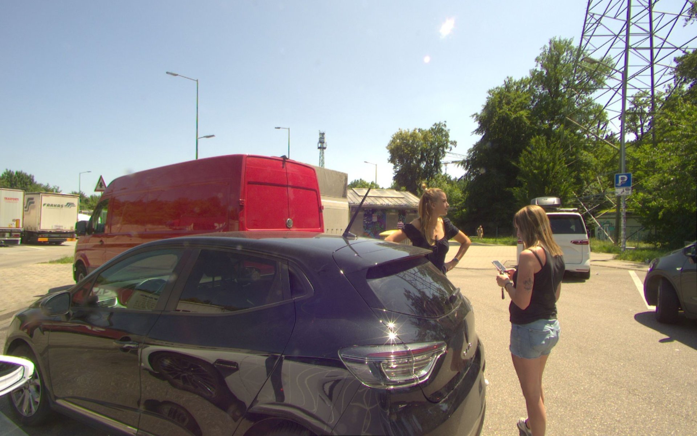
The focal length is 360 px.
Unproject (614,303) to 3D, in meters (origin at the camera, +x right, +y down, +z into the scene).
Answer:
(5.13, 1.47, 6.88)

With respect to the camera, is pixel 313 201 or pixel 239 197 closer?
pixel 239 197

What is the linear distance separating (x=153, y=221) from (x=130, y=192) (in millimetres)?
1173

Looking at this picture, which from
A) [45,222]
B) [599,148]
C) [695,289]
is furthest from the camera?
[599,148]

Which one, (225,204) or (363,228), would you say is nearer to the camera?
(225,204)

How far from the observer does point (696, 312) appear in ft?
16.0

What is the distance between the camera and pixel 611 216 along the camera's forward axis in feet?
119

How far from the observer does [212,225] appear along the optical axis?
5.19 m

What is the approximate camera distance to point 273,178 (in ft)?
17.5

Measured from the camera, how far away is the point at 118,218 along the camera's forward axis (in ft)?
23.1

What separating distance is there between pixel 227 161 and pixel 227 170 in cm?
14

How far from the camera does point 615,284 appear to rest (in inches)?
369

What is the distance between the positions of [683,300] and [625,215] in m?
37.2

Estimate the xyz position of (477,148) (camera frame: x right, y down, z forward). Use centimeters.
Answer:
(1905, -1081, 5261)

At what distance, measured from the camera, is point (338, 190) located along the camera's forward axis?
30.5ft

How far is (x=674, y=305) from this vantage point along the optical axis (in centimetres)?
520

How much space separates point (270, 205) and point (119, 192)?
12.9 feet

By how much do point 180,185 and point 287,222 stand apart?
1.90 metres

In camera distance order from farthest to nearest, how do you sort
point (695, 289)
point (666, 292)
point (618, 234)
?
point (618, 234) → point (666, 292) → point (695, 289)

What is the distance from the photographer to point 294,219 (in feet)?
18.5

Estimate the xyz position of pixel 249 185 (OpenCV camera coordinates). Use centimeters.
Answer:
(-141, -53, 503)

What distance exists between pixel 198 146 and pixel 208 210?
80.4ft

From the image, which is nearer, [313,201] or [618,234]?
[313,201]
